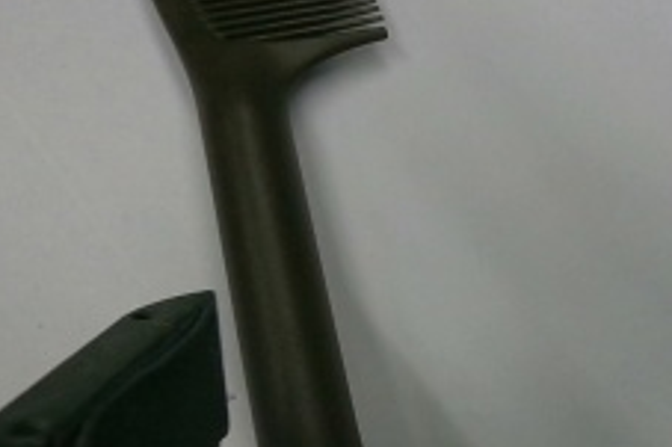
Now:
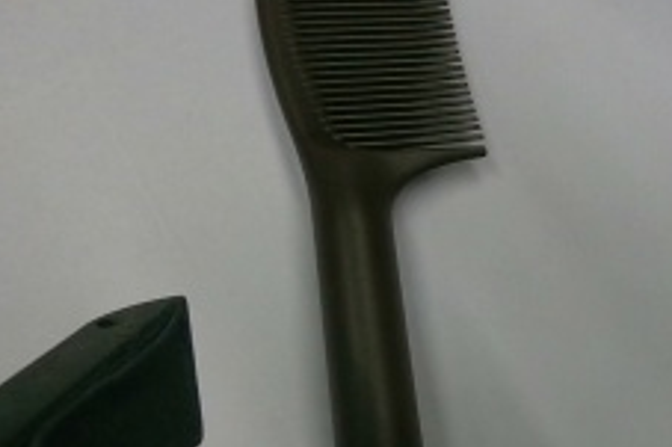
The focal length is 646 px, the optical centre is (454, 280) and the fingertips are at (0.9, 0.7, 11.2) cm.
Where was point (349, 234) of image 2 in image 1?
[239, 136]
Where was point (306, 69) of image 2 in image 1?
out of view
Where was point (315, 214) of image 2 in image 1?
[201, 116]
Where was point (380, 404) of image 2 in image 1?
[283, 301]
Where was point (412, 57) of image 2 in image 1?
out of view
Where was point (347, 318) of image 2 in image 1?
[242, 219]
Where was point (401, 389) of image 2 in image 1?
[307, 287]
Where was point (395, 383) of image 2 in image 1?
[300, 281]
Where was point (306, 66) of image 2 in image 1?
out of view
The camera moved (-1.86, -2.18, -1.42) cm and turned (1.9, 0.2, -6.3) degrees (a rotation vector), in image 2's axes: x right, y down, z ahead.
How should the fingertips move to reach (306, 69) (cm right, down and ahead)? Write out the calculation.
In image 1: out of view, so can't triangulate
Estimated depth ≈ 16.7 cm
Right of the camera = (x - centre x) · depth / focal length = (306 - 454) · 16.7 / 646 = -3.8 cm
Down from the camera = (y - centre y) · depth / focal length = (69 - 280) · 16.7 / 646 = -5.5 cm
From the fingertips = (right, down, depth) - fingertips = (-3.8, -5.5, 16.7) - (0.9, 0.7, 11.2) = (-4.7, -6.2, 5.5) cm
Would the fingertips close on that exact spot? no
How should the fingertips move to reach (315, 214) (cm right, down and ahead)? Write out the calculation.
In image 1: (201, 116)
Lens distortion: small
Corrected for the turn = (201, 116) rotated by (-1.9, -0.2, 6.3) degrees = (219, 112)
Shift in y = 112 - 214 = -102 px
Pixels from centre = 112 - 280 = -168 px
Depth = (focal length · move down - pixels from centre · move ahead) / shift = (646 · (-2.18) - (-168) · (-1.42)) / (-102) = (-1408.28 - 238.56) / (-102) = -1646.84 / (-102) = 16.1 cm
Right of the camera = (x - centre x) · depth / focal length = (315 - 454) · 16.1 / 646 = -3.5 cm
Down from the camera = (y - centre y) · depth / focal length = (214 - 280) · 16.1 / 646 = -1.6 cm
From the fingertips = (right, down, depth) - fingertips = (-3.5, -1.6, 16.1) - (0.9, 0.7, 11.2) = (-4.4, -2.3, 4.9) cm
Would the fingertips close on that exact spot? no
